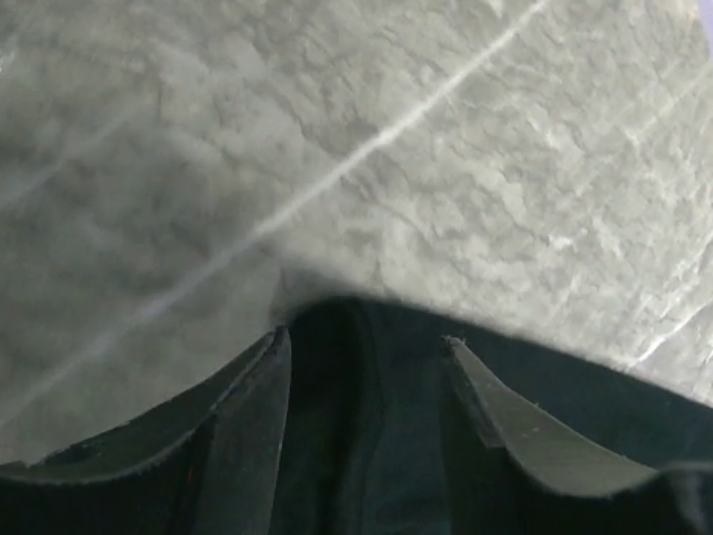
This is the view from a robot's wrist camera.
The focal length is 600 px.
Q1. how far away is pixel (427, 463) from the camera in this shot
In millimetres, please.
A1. roughly 232 millimetres

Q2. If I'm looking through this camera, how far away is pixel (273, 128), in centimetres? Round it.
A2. roughly 15 centimetres

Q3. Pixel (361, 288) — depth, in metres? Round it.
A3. roughly 0.19 metres

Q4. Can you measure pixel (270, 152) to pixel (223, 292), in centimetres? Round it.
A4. roughly 4 centimetres

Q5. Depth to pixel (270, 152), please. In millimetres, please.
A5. roughly 156 millimetres

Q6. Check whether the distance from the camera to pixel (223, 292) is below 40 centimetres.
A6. yes

